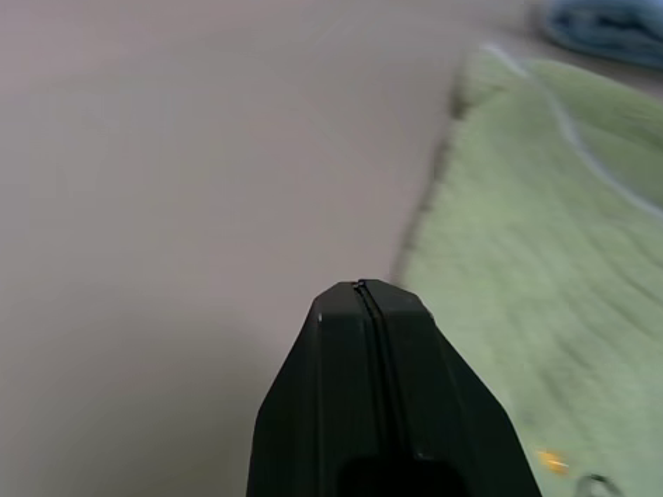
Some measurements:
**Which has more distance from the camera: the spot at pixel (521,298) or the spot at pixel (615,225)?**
The spot at pixel (615,225)

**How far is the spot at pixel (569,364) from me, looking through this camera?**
0.168 meters

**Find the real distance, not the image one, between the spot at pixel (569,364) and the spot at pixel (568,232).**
0.071 meters

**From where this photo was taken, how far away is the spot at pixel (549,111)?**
0.293 meters

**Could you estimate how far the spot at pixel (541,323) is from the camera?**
0.182 meters

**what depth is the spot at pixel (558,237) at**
0.219 meters

